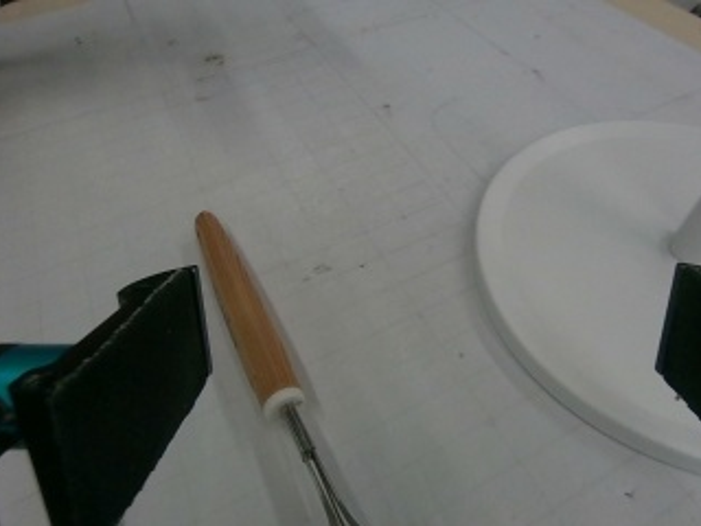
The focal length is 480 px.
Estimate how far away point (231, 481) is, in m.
0.184
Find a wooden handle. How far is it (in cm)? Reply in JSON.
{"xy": [259, 347], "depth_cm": 19.5}
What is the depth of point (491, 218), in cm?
25.0
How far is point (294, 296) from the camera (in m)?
0.237
